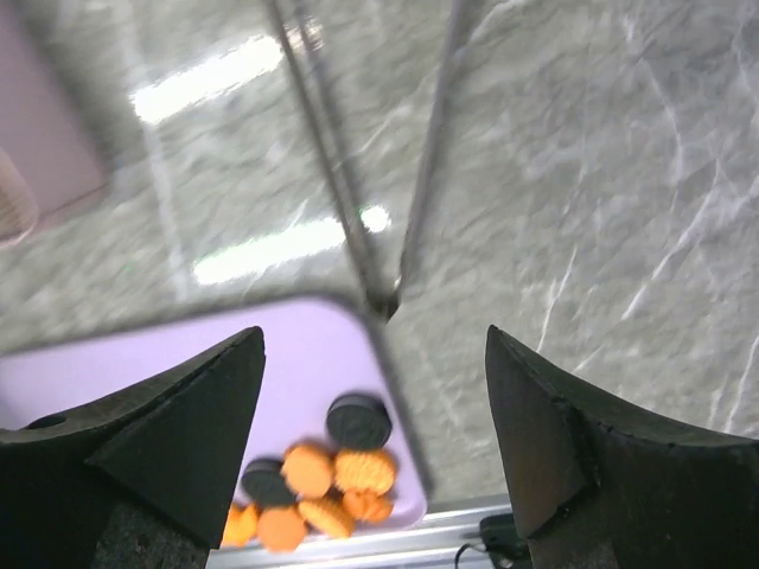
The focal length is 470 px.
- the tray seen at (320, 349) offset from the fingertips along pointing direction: 0.079 m
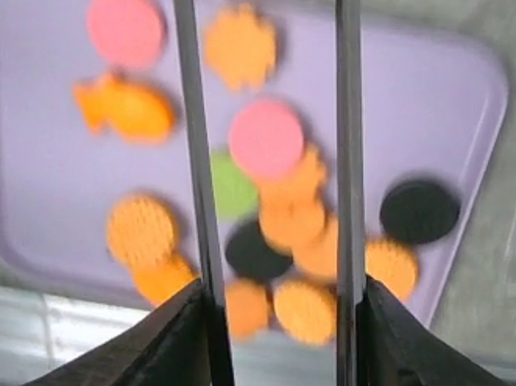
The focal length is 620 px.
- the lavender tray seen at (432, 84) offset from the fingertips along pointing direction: 0.198 m
